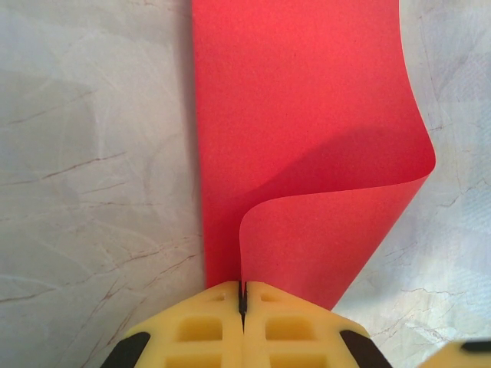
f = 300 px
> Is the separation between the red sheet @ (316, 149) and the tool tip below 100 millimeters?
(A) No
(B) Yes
(B) Yes
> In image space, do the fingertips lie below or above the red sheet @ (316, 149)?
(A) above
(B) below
(B) below
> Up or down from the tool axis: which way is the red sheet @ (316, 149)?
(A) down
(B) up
(B) up
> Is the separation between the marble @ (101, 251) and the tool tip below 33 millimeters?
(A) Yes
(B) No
(B) No
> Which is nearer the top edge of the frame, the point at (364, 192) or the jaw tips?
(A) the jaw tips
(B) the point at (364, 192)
(B) the point at (364, 192)
